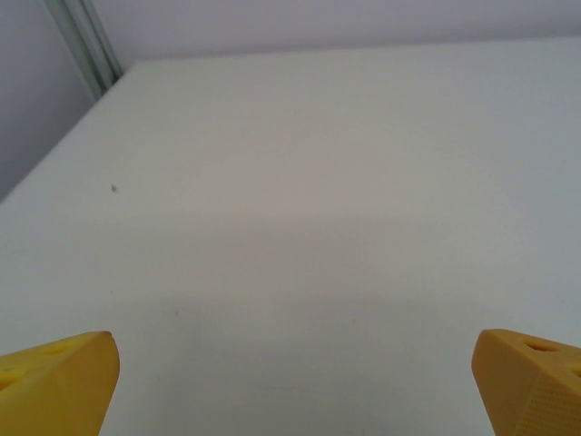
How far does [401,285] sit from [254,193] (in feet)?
0.383

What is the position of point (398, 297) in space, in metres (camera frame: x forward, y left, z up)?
(0.184, -0.057, -0.041)

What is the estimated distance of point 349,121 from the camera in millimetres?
303

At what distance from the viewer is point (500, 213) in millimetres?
217

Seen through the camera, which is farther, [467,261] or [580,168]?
[580,168]

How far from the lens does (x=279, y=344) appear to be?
0.567 ft

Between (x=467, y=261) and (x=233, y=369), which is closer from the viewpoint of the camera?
(x=233, y=369)

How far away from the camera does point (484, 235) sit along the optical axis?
0.679 feet

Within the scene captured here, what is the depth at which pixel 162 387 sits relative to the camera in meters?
0.163

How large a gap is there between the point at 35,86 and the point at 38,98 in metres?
0.011

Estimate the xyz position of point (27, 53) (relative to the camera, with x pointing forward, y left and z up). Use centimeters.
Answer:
(34.4, 25.4, 16.1)

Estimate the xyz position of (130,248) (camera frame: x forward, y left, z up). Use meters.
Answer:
(0.225, 0.100, -0.019)

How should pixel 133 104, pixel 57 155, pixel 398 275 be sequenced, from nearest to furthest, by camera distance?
pixel 398 275 < pixel 57 155 < pixel 133 104

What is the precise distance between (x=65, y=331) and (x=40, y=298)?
3.4 centimetres

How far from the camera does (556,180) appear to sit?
0.232 m

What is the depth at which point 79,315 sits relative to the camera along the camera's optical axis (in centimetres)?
19.4

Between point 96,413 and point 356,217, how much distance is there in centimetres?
17.3

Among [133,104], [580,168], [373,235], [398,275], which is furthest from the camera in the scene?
[133,104]

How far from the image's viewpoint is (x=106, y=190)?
0.270 meters

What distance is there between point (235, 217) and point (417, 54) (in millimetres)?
284

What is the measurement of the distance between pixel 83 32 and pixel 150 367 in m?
0.403

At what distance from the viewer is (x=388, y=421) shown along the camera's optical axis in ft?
0.477

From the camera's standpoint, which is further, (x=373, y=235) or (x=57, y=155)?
(x=57, y=155)
